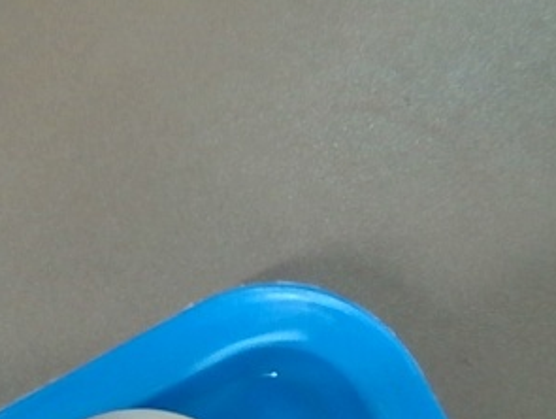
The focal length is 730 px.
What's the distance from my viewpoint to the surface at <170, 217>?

19.7 centimeters from the camera.

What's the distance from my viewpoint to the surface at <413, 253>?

20.2 centimeters from the camera.

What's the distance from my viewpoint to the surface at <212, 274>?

19.7 centimeters from the camera.

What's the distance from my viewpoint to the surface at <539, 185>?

20.7 centimeters from the camera.

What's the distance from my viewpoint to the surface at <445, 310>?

20.2 centimeters from the camera.

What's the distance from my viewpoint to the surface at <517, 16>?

21.0 centimeters from the camera.

